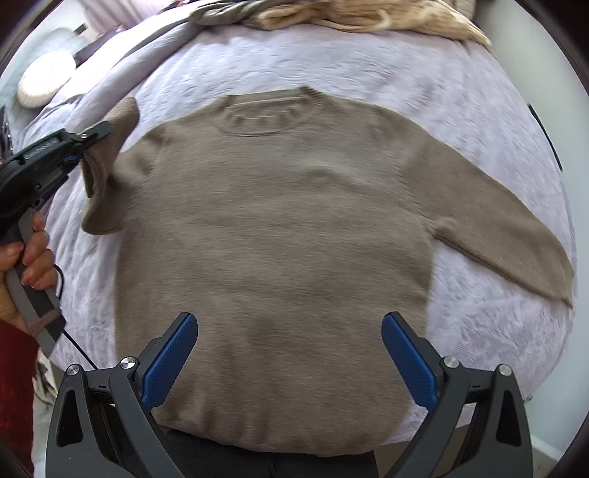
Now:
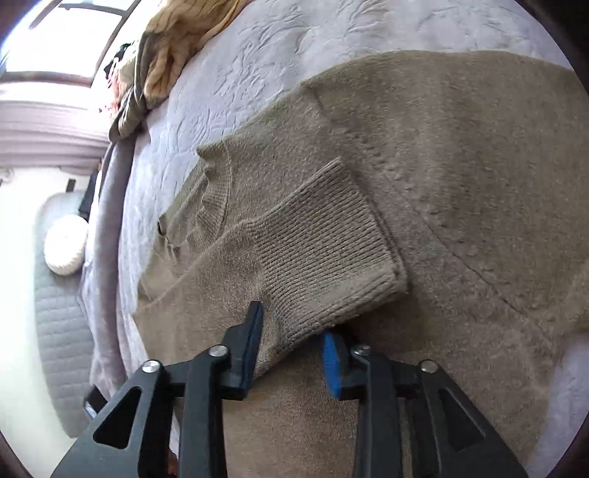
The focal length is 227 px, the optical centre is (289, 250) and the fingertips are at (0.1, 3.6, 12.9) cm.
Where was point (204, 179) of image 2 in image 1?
[296, 100]
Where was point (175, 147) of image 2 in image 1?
[271, 68]
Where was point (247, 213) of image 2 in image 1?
[317, 130]
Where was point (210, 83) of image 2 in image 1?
[324, 60]
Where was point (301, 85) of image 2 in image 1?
[375, 106]
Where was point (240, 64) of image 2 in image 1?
[349, 68]
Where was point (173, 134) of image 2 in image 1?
[275, 60]
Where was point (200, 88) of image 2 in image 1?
[316, 56]
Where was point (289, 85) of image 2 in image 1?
[366, 100]
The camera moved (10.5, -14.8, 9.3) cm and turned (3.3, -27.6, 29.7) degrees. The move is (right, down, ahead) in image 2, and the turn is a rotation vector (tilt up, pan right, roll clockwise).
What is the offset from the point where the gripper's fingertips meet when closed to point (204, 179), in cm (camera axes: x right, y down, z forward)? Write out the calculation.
Match in image 1: (296, 100)
Lens distortion: too large to triangulate
Estimated depth ≈ 17.9 cm
Right of the camera ≈ -7.2 cm
Down from the camera ≈ -6.1 cm
From the fingertips = (right, down, depth) − fingertips = (-7.2, -6.1, 17.9) − (0.1, 3.6, 12.9) = (-7.3, -9.7, 5.0) cm
Is that point where the fingertips would close? no
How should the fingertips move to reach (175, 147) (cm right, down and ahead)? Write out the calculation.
Match in image 1: (271, 68)
Lens distortion: too large to triangulate
Estimated depth ≈ 22.7 cm
Right of the camera ≈ -13.6 cm
Down from the camera ≈ -12.4 cm
From the fingertips = (right, down, depth) − fingertips = (-13.6, -12.4, 22.7) − (0.1, 3.6, 12.9) = (-13.7, -16.0, 9.8) cm
Is that point where the fingertips would close? no
